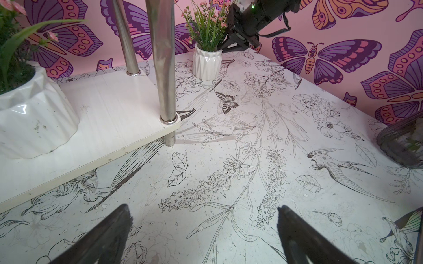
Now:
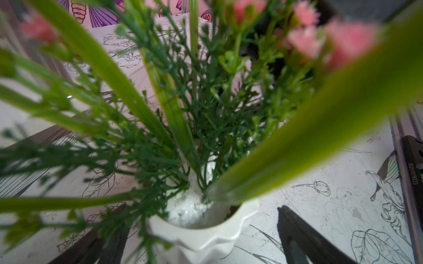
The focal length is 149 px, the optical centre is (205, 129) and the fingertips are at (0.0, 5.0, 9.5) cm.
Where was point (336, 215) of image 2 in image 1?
[342, 242]
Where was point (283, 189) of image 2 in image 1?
[300, 211]
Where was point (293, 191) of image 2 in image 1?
[308, 214]
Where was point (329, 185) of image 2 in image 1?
[342, 219]
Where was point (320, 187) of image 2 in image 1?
[334, 218]
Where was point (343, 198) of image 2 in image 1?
[352, 232]
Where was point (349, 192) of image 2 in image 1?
[360, 229]
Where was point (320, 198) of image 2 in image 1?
[331, 226]
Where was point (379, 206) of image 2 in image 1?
[387, 248]
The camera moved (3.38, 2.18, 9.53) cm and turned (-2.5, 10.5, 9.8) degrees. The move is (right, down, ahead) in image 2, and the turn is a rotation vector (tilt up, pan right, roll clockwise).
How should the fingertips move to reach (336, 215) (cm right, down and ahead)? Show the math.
In image 1: (342, 242)
Lens distortion: small
Without the rotation = (342, 242) rotated by (2.5, -10.5, -9.8) degrees = (309, 199)
Parallax in x = 309 - 336 = -27 px
Pixels from centre = 309 - 205 = 104 px
Depth = (focal length * move right - pixels from centre * move ahead) / parallax = (149 * 3.38 - 104 * 9.53) / (-27) = (503.62 - 991.12) / (-27) = -487.5 / (-27) = 18.1 cm
Right of the camera ≈ 16.1 cm
Down from the camera ≈ 10.0 cm
From the fingertips = (right, down, depth) - fingertips = (16.1, 10.0, 18.1) - (0.0, 5.0, 9.5) = (16.1, 5.0, 8.6) cm
Between the fingers? no
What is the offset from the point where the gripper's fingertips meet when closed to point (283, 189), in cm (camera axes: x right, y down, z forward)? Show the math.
In image 1: (300, 211)
Lens distortion: small
Without the rotation = (300, 211) rotated by (2.5, -10.5, -9.8) degrees = (274, 182)
Parallax in x = 274 - 283 = -9 px, too small to triangulate
Estimated depth ≈ 18.7 cm
Right of the camera ≈ 9.9 cm
Down from the camera ≈ 7.2 cm
From the fingertips = (right, down, depth) - fingertips = (9.9, 7.2, 18.7) - (0.0, 5.0, 9.5) = (9.9, 2.2, 9.2) cm
Between the fingers? no
